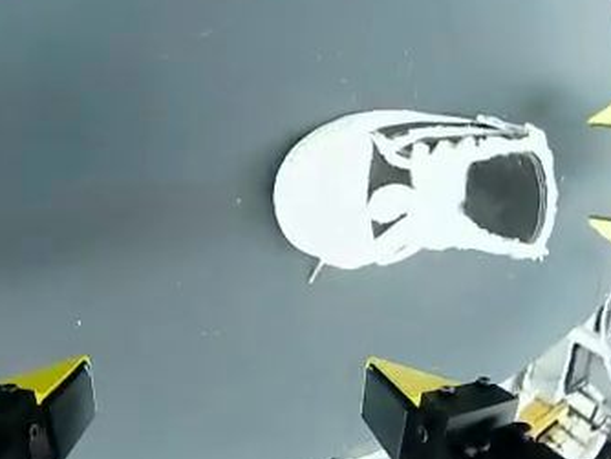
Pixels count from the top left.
* **pixel 139,342 distance from lens:** 25.6 cm.
* **camera-to-pixel 266,304 distance:** 28.5 cm.
* **pixel 187,96 camera range:** 23.4 cm.
* **pixel 26,123-to-pixel 529,251 depth gap:** 3.5 cm.
